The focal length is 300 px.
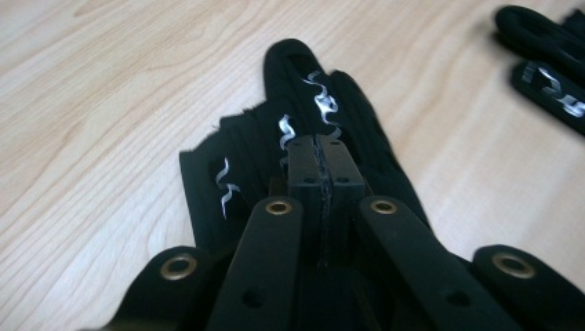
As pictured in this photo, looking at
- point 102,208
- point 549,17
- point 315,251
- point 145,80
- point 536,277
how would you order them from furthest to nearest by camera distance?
point 549,17, point 145,80, point 102,208, point 315,251, point 536,277

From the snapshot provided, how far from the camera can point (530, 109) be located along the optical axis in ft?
0.553

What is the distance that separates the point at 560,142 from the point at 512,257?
145 millimetres

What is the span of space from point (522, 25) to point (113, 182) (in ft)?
0.799

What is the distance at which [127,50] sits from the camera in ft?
0.581

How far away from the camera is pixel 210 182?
0.126 metres

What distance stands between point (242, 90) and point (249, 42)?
0.036 metres

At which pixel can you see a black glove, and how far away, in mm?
(345,116), 143 mm

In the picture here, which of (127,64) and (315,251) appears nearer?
(315,251)

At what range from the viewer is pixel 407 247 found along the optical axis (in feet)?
0.202

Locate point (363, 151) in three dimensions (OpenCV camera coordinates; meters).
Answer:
(0.032, -0.006, 0.133)

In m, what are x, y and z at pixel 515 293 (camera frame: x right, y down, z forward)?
(0.040, 0.023, 0.053)

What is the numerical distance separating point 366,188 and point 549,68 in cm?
15.8

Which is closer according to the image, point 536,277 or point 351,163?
point 536,277

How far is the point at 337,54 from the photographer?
0.593ft

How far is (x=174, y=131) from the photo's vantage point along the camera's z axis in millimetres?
157

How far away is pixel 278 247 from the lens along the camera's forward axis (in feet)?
0.207

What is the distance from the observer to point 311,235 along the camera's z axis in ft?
0.289
